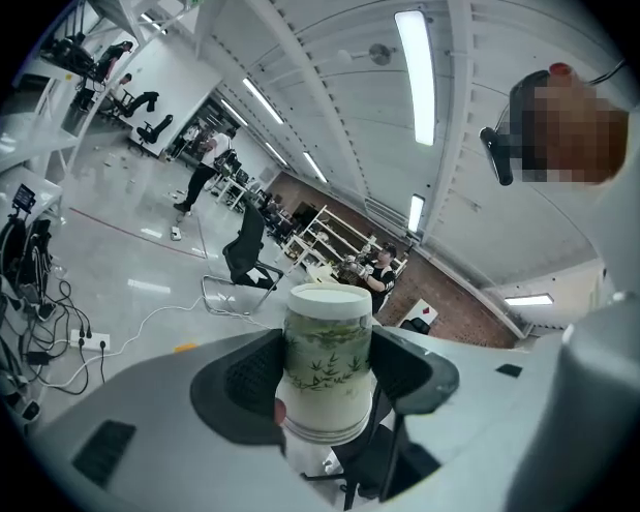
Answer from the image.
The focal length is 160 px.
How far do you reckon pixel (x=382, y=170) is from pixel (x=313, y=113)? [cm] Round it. About 181 centimeters
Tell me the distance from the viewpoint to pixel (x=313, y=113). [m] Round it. About 2.47 meters
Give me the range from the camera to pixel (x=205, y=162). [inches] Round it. About 75 inches
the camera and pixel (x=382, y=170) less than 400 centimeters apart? Yep
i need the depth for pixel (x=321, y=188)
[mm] About 5422 millimeters
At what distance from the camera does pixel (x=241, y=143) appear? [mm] About 4757 millimeters
